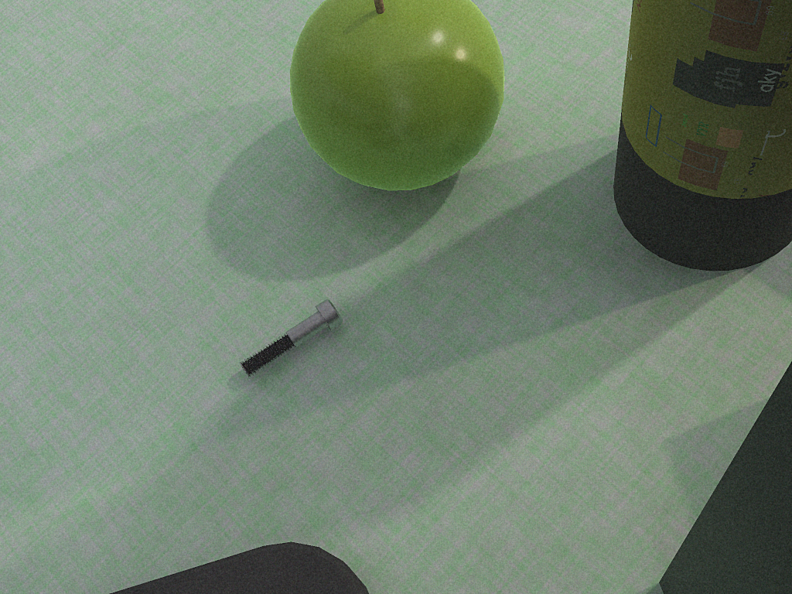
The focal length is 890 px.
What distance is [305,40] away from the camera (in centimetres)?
26.7

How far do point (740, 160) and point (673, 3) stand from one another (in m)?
0.049

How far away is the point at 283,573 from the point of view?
23.9 centimetres

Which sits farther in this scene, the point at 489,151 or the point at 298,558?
the point at 489,151

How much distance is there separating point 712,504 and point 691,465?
0.092 metres

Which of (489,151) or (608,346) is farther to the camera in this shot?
(489,151)

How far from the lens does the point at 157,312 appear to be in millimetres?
296

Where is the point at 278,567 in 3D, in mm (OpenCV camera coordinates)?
(-32, 73, 240)

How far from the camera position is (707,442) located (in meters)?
0.248

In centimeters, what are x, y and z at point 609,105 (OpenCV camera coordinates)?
(7.4, -6.6, 30.6)

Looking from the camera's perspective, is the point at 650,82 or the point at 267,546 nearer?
the point at 650,82

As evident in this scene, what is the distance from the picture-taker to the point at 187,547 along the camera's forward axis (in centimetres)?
25.7

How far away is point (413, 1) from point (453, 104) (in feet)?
0.106

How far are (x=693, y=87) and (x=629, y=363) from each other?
88 mm

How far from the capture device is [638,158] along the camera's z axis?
0.815 ft

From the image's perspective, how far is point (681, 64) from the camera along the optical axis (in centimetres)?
20.4

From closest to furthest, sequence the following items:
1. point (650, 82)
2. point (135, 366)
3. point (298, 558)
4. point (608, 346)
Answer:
point (650, 82)
point (298, 558)
point (608, 346)
point (135, 366)

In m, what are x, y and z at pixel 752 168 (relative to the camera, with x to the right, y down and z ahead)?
(0.090, -0.032, 0.224)

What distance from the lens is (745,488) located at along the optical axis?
0.448ft

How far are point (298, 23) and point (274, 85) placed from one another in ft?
0.102

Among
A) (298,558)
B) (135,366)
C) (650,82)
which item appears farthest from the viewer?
(135,366)

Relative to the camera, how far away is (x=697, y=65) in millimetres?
201

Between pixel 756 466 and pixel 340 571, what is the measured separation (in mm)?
137
